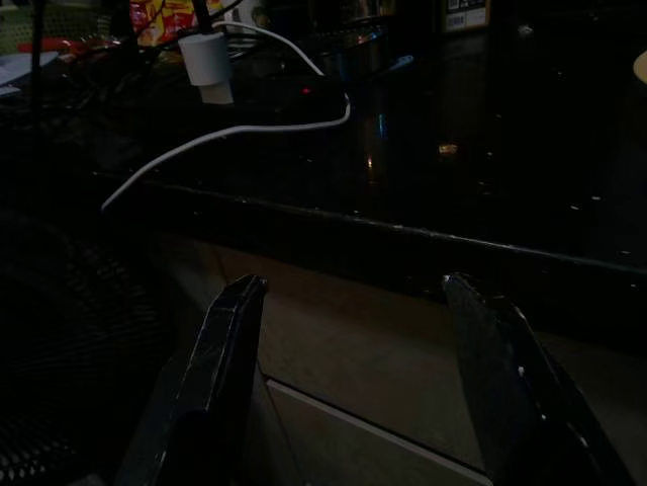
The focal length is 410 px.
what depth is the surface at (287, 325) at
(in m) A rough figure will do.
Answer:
0.34 m
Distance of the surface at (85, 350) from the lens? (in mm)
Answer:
379 mm
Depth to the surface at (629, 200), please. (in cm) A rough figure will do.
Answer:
19 cm
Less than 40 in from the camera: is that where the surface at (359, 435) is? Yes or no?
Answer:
yes
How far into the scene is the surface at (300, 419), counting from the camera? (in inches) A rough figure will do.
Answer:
17 in
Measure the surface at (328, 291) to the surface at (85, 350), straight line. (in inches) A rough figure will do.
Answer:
10 in
